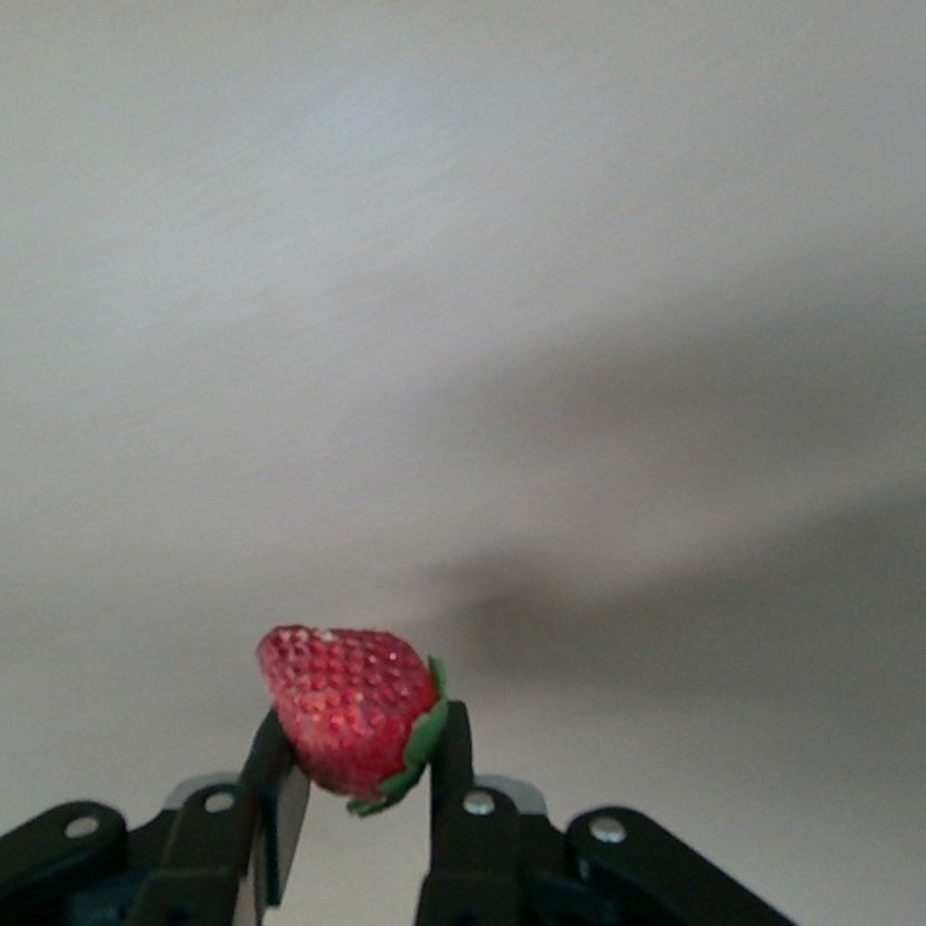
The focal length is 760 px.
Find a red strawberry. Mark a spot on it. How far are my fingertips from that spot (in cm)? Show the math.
Where the fingertips would meet: pixel (372, 745), depth ≈ 16.4 cm
Red strawberry: pixel (359, 700), depth ≈ 13.3 cm
Forward = object depth − fingertip depth = 13.3 − 16.4 = -3.1 cm
Right of the fingertips ≈ 0.0 cm
Down from the fingertips ≈ -1.9 cm
Straight-line distance = √(forward² + right² + down²) = √((-3.1)² + 0.0² + (-1.9)²) = 3.6 cm
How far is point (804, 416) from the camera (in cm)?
18.7
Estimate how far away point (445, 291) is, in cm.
19.7
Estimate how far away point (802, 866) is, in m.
0.212
